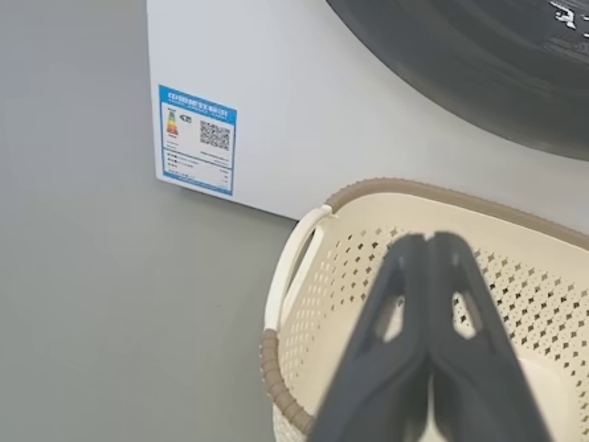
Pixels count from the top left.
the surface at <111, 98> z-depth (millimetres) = 723
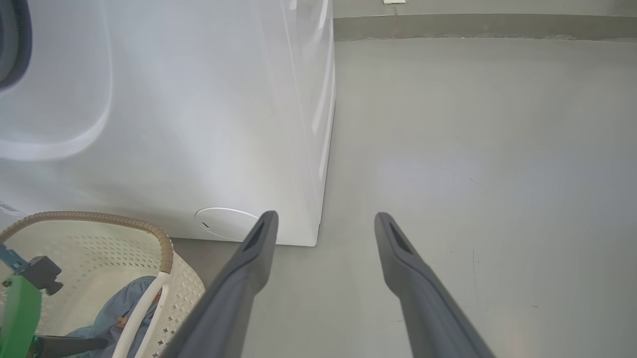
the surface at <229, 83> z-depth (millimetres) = 152
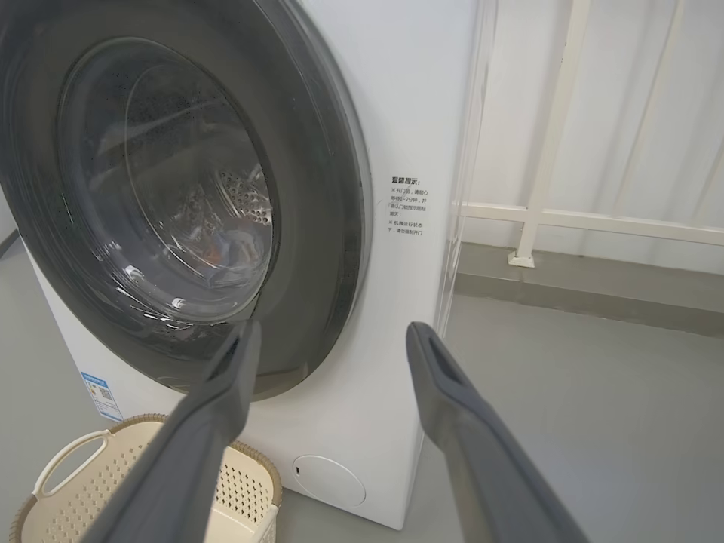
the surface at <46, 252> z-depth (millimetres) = 417
